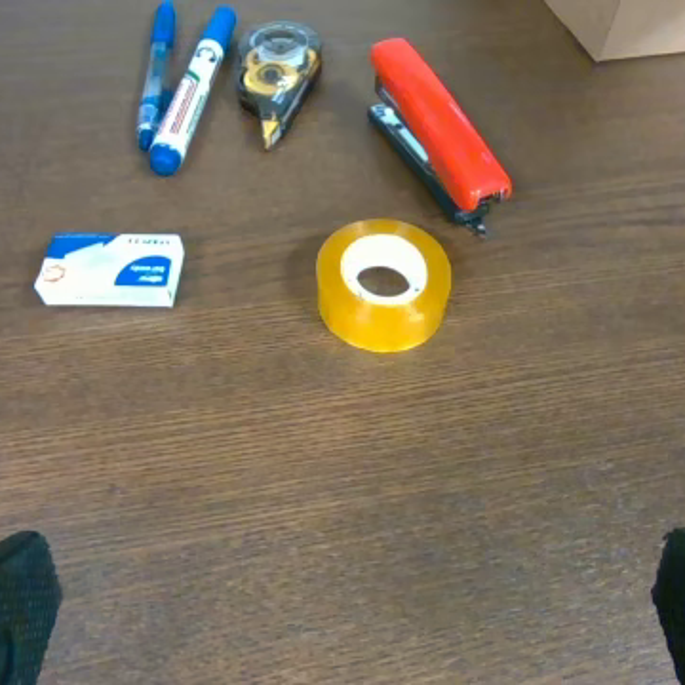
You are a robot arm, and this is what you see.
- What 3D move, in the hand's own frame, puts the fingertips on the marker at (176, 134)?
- 0.090 meters left / 0.033 meters up / 0.236 meters forward
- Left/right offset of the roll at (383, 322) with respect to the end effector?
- 0.007 meters right
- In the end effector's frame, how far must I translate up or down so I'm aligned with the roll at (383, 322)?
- 0.024 meters down
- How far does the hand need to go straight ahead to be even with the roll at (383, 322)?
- about 0.144 meters
